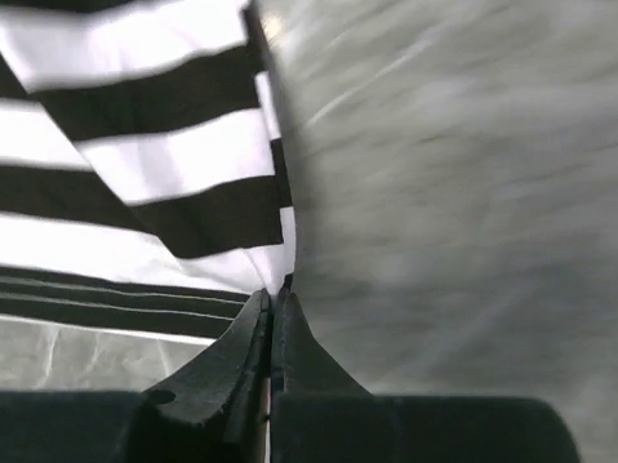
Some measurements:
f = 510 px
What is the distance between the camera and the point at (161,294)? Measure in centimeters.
17.2
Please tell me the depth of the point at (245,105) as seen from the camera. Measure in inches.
6.0
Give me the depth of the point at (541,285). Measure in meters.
0.158
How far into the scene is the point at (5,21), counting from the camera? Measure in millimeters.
153
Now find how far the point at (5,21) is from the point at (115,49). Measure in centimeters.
3.5
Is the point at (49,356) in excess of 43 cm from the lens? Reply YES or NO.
NO
